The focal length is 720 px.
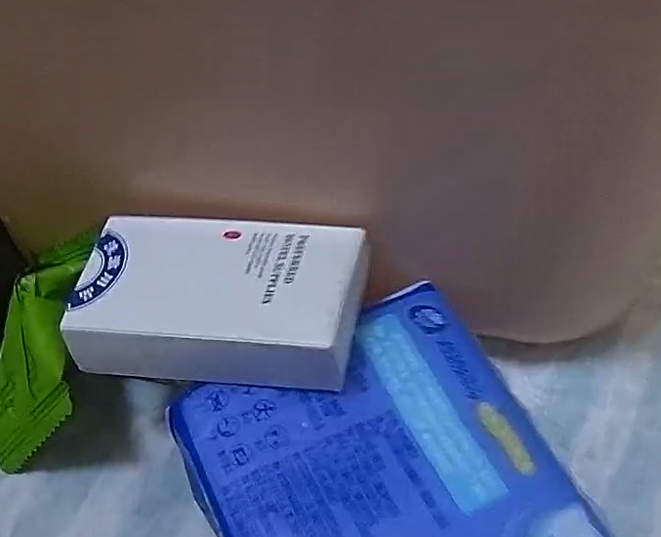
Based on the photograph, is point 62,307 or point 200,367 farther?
point 62,307

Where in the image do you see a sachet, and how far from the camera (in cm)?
[34,369], 15.8 cm

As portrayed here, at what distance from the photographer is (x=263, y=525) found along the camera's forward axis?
127mm

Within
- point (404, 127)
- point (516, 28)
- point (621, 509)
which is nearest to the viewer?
point (516, 28)

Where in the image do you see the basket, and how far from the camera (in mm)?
[291,84], 128 mm

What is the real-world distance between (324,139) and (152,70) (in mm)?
36

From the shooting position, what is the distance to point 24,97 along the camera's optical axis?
0.485 ft

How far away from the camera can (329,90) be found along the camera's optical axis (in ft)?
0.41

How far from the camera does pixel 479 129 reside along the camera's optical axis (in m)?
0.12

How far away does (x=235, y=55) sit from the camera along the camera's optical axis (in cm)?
12.5

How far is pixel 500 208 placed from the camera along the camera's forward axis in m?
0.14

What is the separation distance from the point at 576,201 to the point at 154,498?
0.377 ft

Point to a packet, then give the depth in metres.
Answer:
(420,524), 0.124 metres

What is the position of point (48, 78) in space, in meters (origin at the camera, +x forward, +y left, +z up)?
(0.141, 0.060, 0.040)

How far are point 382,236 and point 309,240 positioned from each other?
1.7 cm

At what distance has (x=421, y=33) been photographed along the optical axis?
11.2 centimetres

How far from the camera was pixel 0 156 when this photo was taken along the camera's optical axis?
0.553 ft

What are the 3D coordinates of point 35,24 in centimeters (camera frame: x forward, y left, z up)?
(13.0, 5.9, 4.8)

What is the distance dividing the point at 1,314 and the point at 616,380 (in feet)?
0.55

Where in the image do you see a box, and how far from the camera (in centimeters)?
(221,303), 14.1 centimeters

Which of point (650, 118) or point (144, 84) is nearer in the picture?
point (650, 118)
